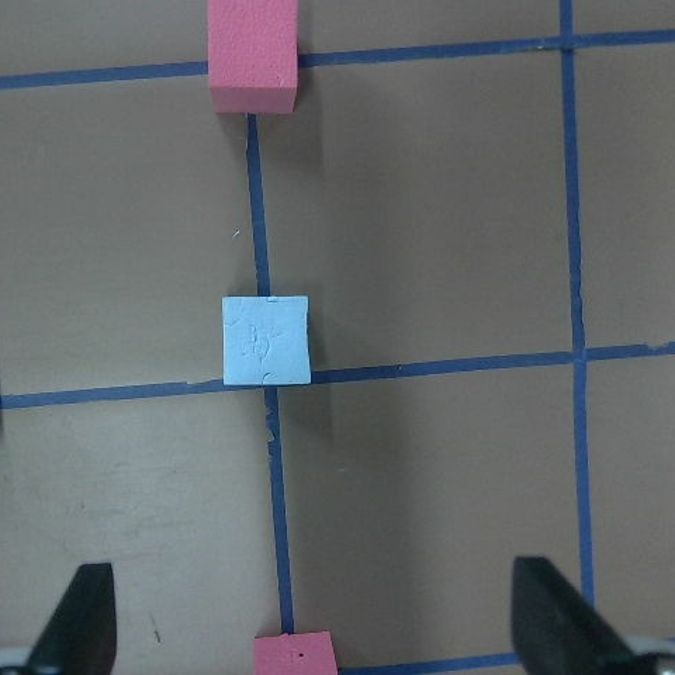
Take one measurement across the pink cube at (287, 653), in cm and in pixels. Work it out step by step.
True size: about 5.8 cm
Opposite edges: (255, 653), (332, 653)
Size in the image = 332 - 255 = 77 px
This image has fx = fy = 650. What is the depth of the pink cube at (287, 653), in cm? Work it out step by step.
Distance from the camera = focal length * true size / size in the image = 650 * 5.8 / 77 = 49.0 cm
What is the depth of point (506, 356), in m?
0.501
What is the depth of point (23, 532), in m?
0.503
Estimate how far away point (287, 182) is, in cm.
49.0
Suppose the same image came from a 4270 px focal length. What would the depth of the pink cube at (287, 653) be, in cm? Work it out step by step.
Distance from the camera = focal length * true size / size in the image = 4270 * 5.8 / 77 = 321.6 cm
